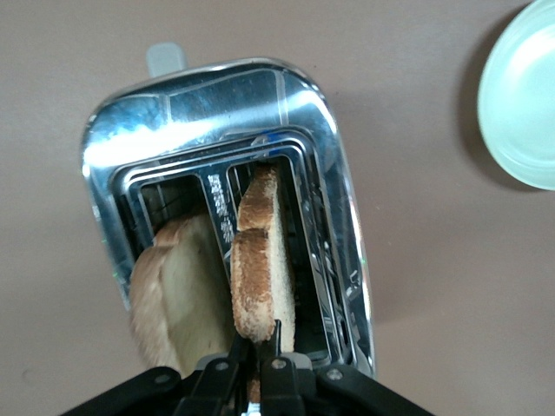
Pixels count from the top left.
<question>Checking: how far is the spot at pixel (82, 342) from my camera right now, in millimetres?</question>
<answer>420 mm</answer>
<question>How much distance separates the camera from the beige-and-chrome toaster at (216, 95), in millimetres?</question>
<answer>179 mm</answer>
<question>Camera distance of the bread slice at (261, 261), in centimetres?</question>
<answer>13.2 cm</answer>
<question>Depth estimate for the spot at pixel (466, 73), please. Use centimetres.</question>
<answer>34.7 cm</answer>
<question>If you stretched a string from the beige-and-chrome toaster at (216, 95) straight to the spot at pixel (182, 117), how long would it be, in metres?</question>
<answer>0.022 m</answer>
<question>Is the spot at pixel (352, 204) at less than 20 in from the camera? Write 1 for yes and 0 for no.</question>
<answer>1</answer>
